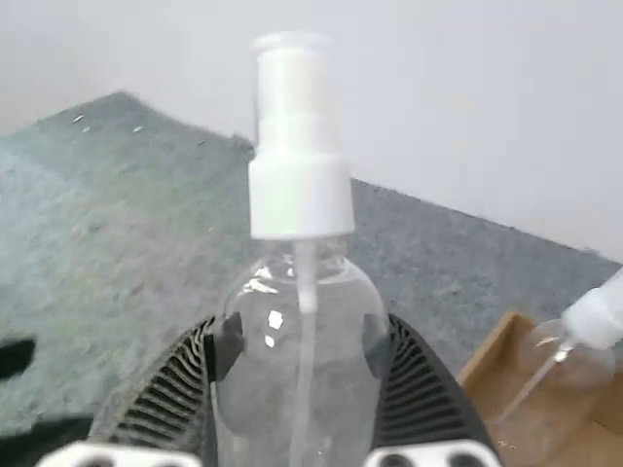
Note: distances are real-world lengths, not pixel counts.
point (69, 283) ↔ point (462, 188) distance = 435 millimetres.
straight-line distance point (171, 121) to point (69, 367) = 419 millimetres.
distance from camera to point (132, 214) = 485 millimetres.
